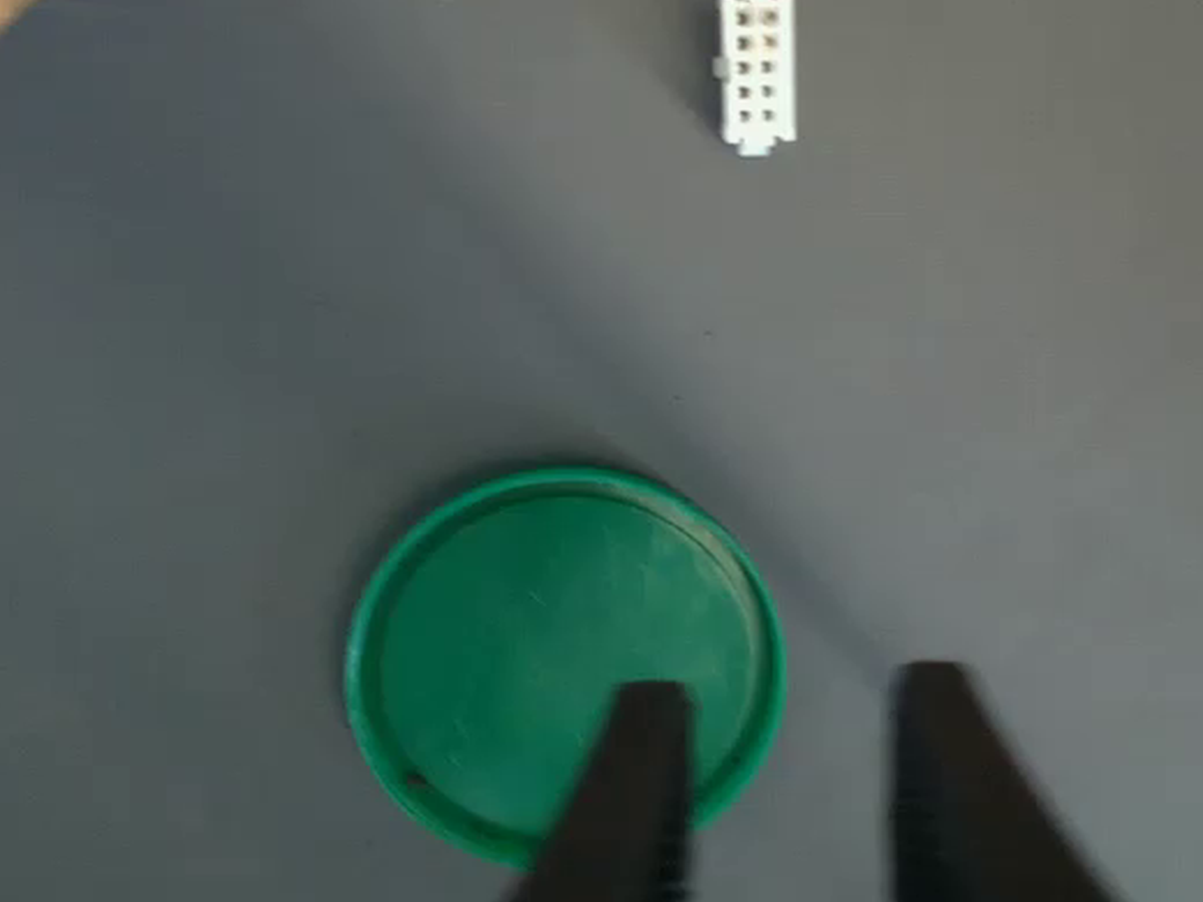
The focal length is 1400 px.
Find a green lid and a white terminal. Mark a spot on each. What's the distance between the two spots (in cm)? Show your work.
Green lid: pixel (554, 586), depth ≈ 27.7 cm
White terminal: pixel (755, 65), depth ≈ 25.4 cm
Gap across the image ≈ 10.5 cm
Depth gap = 27.7 − 25.4 = 2.3 cm
Distance = √(gap across the image² + depth gap²) = √(10.5² + 2.3²) = 10.7 cm
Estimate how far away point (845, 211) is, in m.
0.271
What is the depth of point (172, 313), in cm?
26.0
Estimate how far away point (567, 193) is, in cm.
26.4
